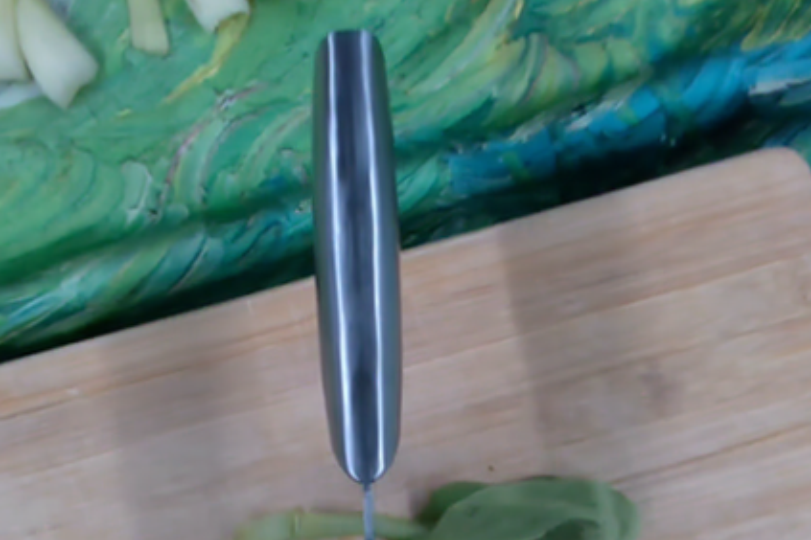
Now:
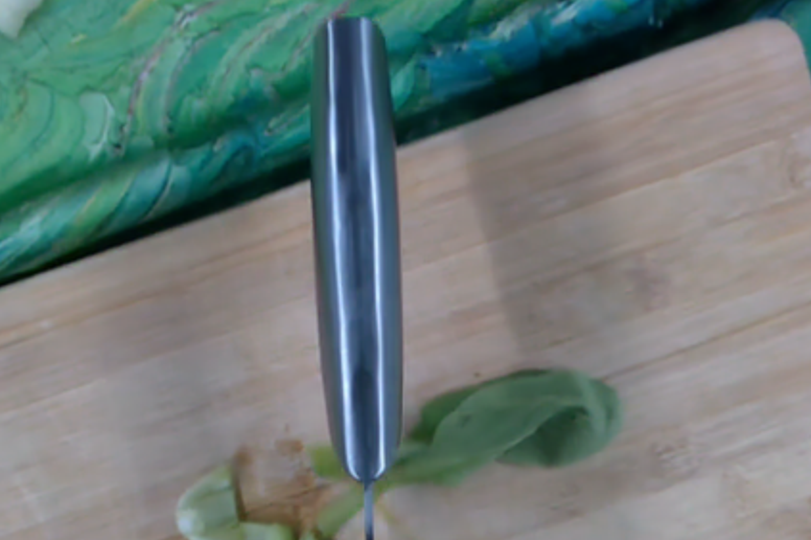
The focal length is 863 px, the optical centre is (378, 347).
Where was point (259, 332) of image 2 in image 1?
[278, 411]
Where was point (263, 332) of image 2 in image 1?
[282, 411]
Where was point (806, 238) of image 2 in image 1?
out of view
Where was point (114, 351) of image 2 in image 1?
[135, 420]
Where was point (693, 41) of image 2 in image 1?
[708, 164]
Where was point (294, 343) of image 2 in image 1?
[311, 424]
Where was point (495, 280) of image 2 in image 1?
[511, 376]
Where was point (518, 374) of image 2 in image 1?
[532, 478]
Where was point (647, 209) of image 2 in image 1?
[661, 317]
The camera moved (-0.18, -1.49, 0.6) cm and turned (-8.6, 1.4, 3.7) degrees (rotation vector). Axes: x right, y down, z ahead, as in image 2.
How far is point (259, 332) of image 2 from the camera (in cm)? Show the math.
Match in image 1: (278, 411)
Lens distortion: small
Without the rotation = (278, 411) rotated by (8.6, -1.4, -3.7) degrees = (257, 288)
Shift in y = 288 - 332 = -44 px
Pixels from centre = 288 - 347 = -59 px
Depth = (focal length * move down - pixels from centre * move ahead) / shift = (863 * (-1.49) - (-59) * 0.6) / (-44) = (-1285.87 - (-35.4)) / (-44) = -1250.47 / (-44) = 28.4 cm
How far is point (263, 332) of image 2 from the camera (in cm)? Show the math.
Match in image 1: (282, 411)
Lens distortion: small
Without the rotation = (282, 411) rotated by (8.6, -1.4, -3.7) degrees = (261, 288)
Shift in y = 288 - 332 = -44 px
Pixels from centre = 288 - 347 = -59 px
Depth = (focal length * move down - pixels from centre * move ahead) / shift = (863 * (-1.49) - (-59) * 0.6) / (-44) = (-1285.87 - (-35.4)) / (-44) = -1250.47 / (-44) = 28.4 cm
